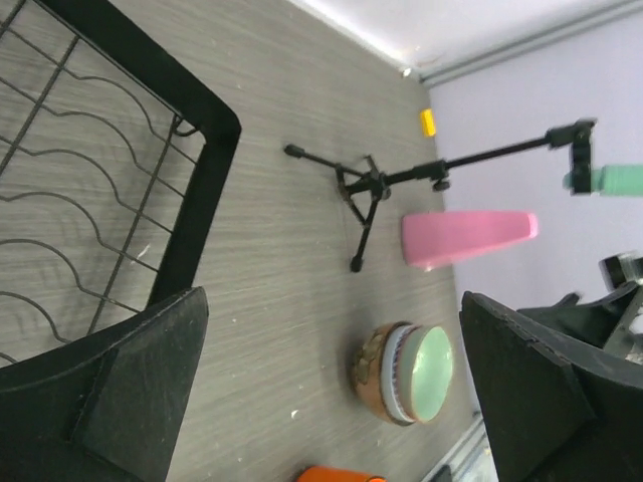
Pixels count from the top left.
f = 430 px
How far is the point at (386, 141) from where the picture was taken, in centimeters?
73.8 cm.

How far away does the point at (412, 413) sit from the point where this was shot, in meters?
0.498 m.

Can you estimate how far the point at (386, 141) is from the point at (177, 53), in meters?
0.401 m.

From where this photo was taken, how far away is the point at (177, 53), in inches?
16.7 in.

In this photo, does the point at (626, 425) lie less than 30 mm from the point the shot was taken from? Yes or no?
No.

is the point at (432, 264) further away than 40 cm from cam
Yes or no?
Yes.

